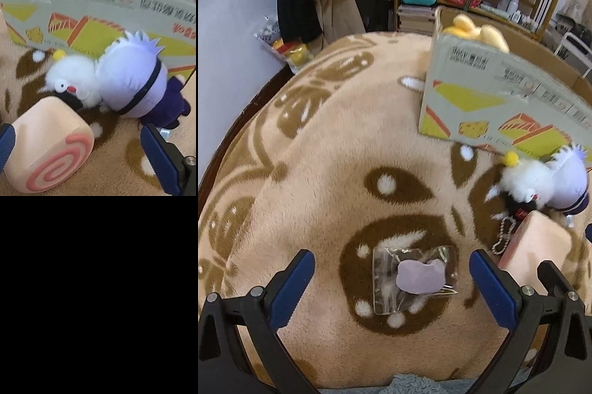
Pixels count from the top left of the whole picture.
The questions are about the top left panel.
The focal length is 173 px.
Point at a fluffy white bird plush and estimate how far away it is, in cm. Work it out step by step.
Position in the image: (76, 77)
Edge pixels: (50, 67), (98, 87)
Span in pixels = sqrt((98 - 50)**2 + (87 - 67)**2) = 52 px
Actual span ~ 5.3 cm
Distance = focal length * actual span / span in pixels = 173 * 5.3 / 52 = 17.6 cm
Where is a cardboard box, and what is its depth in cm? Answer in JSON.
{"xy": [106, 16], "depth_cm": 14.8}
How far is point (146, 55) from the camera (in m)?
0.142
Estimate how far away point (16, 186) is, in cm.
10.7
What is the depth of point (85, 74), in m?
0.162
